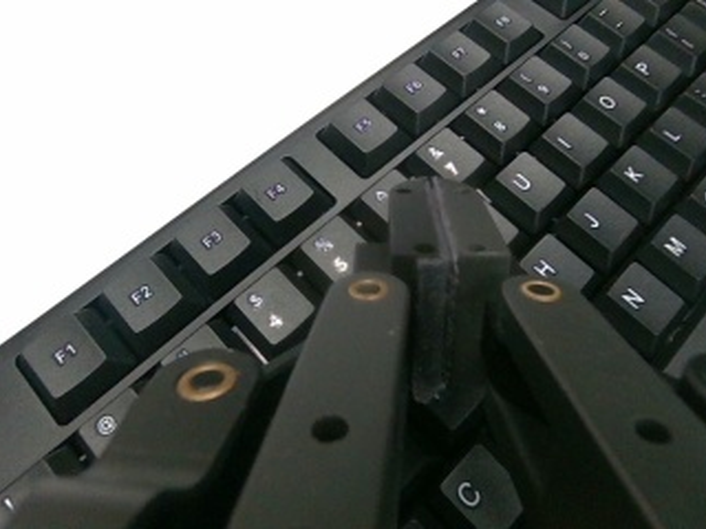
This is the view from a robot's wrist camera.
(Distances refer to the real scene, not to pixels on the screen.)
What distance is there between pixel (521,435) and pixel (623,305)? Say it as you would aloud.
Five centimetres.

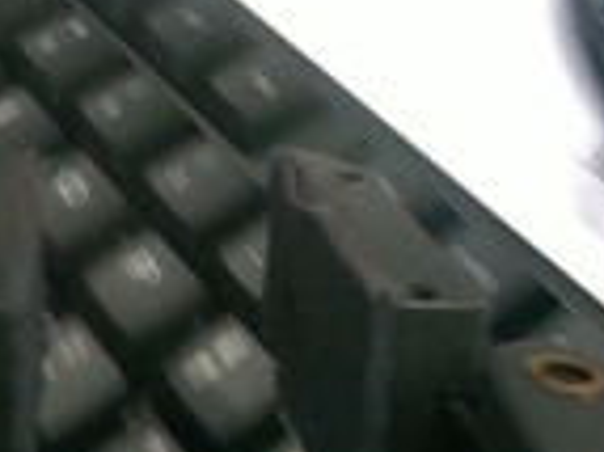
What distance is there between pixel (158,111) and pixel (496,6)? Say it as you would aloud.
Ten centimetres.

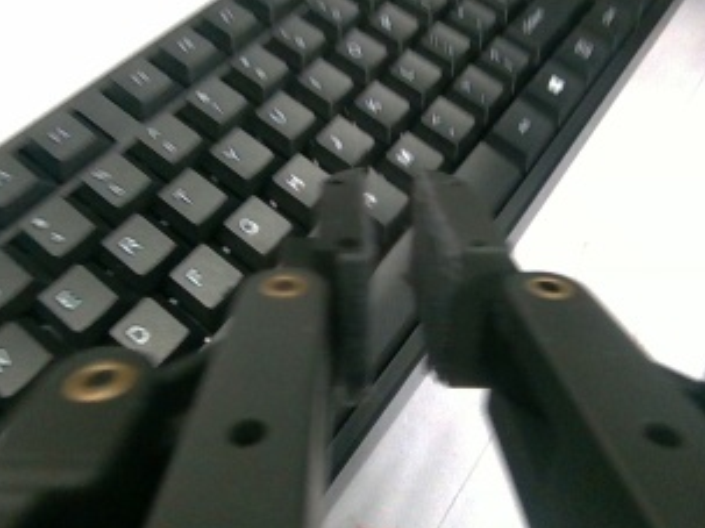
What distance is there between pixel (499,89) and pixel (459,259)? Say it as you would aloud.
Eleven centimetres.

